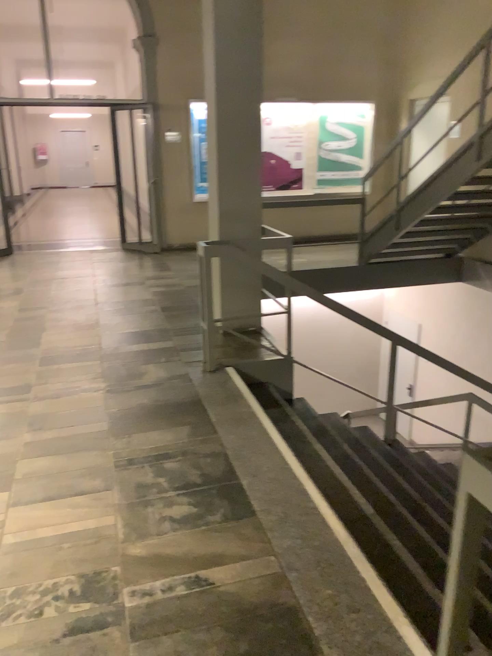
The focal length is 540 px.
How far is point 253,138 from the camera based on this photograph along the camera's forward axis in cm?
422

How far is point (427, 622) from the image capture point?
1.90 m

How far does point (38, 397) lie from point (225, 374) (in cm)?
123

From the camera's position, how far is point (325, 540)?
2.17 metres

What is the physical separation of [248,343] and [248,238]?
862mm

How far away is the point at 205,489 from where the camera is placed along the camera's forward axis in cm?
249

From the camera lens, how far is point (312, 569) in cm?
201

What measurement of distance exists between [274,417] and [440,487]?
123 centimetres

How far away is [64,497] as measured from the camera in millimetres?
2436

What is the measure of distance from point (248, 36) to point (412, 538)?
11.5 feet

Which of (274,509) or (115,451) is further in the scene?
(115,451)

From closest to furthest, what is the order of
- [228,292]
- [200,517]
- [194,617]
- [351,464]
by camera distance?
[194,617], [200,517], [351,464], [228,292]

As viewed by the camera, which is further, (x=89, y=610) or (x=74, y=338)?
(x=74, y=338)

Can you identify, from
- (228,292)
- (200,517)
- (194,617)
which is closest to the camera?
(194,617)

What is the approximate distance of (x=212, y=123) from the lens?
430 cm

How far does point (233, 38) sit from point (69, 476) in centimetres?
325

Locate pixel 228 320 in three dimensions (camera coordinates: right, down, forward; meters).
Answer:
(-0.14, 0.00, 4.40)

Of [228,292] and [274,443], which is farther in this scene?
[228,292]

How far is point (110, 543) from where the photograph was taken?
215 cm

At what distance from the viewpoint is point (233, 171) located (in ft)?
14.1

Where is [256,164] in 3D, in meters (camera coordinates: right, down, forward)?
(0.09, -1.25, 4.31)

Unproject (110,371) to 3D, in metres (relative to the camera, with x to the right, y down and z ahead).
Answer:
(-0.95, 0.36, 3.83)

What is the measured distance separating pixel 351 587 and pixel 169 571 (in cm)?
66
